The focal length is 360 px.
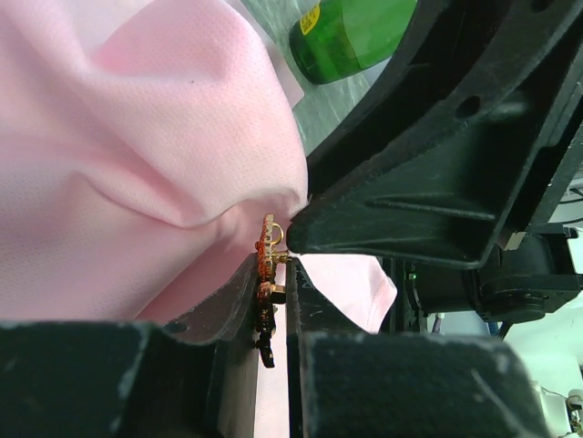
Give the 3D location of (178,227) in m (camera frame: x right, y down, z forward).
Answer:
(-0.043, 0.002, 0.139)

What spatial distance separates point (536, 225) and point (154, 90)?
14.8cm

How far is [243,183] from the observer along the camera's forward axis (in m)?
0.119

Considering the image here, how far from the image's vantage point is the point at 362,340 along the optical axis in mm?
33

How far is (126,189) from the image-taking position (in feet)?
0.417

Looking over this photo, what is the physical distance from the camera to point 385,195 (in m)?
0.128

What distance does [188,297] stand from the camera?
147mm

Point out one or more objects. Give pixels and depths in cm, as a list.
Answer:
- brooch (267, 255): 12.8 cm

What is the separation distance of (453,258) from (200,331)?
0.110m

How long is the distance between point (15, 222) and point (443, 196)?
0.499 ft

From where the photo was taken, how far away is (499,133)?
4.69 inches

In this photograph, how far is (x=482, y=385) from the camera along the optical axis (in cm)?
3.1

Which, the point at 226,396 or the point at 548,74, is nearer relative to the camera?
the point at 226,396

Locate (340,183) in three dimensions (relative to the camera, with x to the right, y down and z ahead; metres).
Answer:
(0.019, -0.014, 0.134)

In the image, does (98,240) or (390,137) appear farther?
(390,137)

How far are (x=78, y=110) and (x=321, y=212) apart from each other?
9.5 cm

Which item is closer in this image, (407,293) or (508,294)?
(508,294)

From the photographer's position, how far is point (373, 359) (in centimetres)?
3.2
